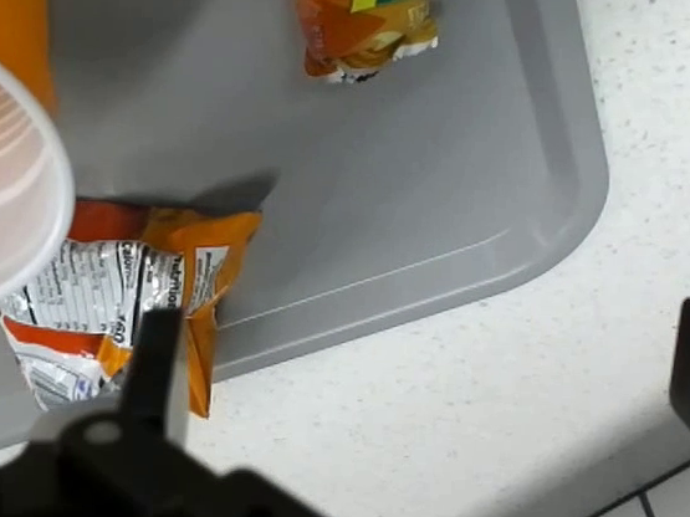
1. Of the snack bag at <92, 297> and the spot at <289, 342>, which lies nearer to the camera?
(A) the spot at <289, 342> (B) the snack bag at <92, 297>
B
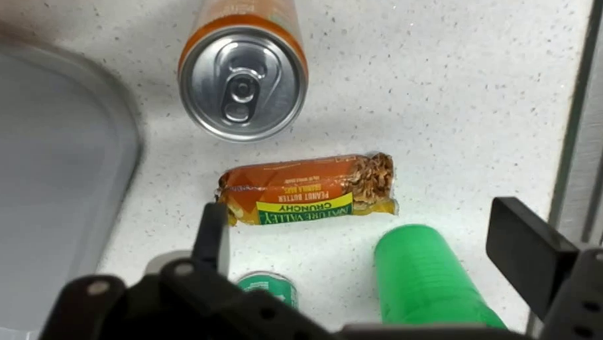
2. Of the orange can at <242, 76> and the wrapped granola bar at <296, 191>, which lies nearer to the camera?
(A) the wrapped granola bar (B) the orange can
B
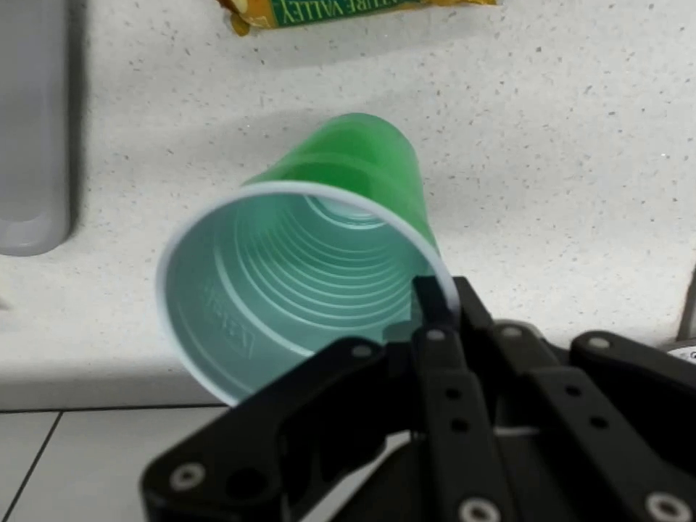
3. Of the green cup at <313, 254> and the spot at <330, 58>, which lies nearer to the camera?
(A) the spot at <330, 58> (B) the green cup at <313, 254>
B
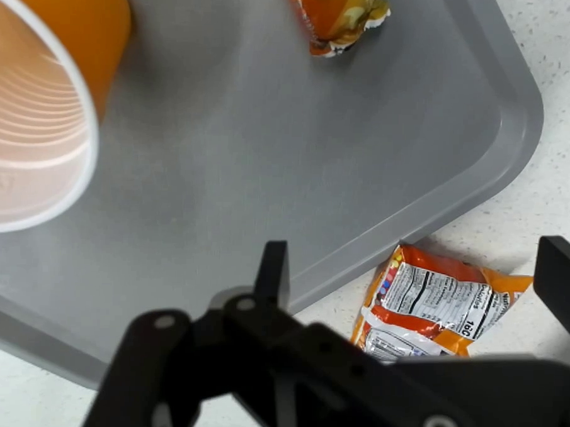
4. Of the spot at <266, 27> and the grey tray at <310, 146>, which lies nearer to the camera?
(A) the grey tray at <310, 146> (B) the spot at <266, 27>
B
